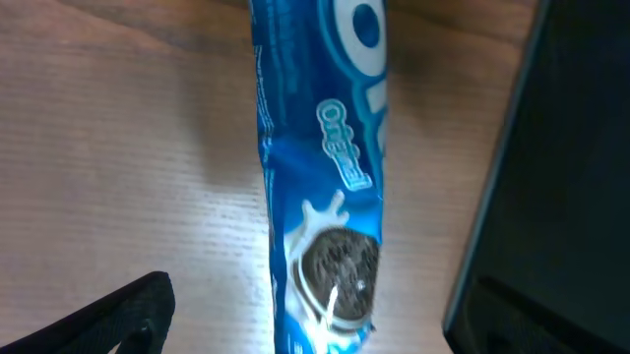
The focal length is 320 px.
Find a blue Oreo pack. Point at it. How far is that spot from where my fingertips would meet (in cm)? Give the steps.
Where the fingertips would meet: at (314, 290), depth: about 9.5 cm
Blue Oreo pack: at (320, 37), depth: about 9.0 cm
Forward = object depth - fingertip depth = 9.0 - 9.5 = -0.5 cm
Right of the fingertips: about 0.2 cm
Down from the fingertips: about -7.3 cm
Straight-line distance = sqrt(forward^2 + right^2 + down^2) = sqrt((-0.5)^2 + 0.2^2 + (-7.3)^2) = 7.3 cm
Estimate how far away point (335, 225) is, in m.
0.112
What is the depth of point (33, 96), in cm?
12.6
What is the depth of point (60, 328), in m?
0.062
